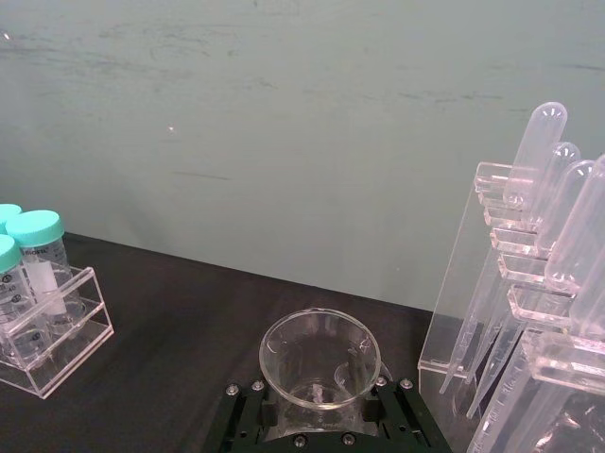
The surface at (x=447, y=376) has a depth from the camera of 12.1 in.
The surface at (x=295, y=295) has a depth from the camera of 15.5 in.
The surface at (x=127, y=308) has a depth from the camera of 14.6 in.
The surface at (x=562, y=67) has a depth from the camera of 17.9 in.
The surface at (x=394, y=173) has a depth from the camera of 23.3 in.
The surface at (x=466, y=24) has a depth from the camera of 18.1 in.
